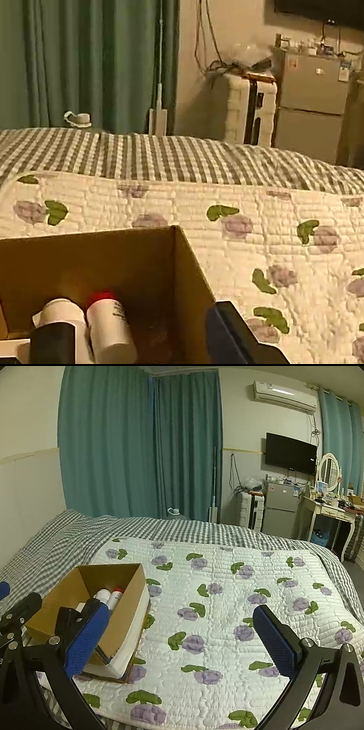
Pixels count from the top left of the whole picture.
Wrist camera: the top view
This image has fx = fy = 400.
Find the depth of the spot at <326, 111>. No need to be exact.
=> I'd estimate 202 cm.
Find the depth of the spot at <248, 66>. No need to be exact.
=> I'd estimate 191 cm.
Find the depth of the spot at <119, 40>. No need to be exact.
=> I'd estimate 220 cm.
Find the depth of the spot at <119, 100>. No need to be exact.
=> I'd estimate 235 cm.
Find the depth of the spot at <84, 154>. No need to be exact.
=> I'd estimate 65 cm.
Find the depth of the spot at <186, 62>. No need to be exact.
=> I'd estimate 226 cm.
